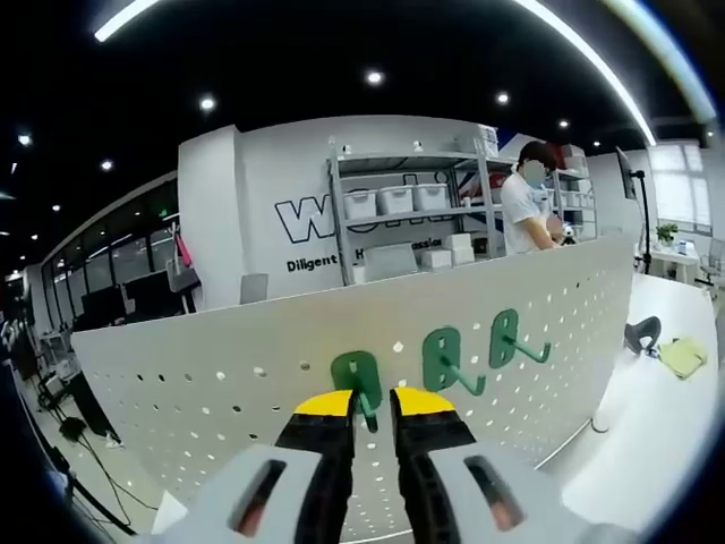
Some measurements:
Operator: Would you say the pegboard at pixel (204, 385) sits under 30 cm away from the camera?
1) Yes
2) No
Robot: 1
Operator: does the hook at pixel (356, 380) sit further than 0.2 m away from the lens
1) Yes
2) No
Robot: 2
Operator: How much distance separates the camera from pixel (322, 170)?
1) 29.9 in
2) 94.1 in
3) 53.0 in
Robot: 2
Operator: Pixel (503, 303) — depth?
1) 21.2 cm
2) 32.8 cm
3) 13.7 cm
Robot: 3
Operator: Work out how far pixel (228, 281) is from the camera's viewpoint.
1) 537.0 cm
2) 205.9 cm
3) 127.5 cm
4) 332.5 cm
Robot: 2
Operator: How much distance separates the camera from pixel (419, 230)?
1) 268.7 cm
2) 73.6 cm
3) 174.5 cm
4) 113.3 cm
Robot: 1
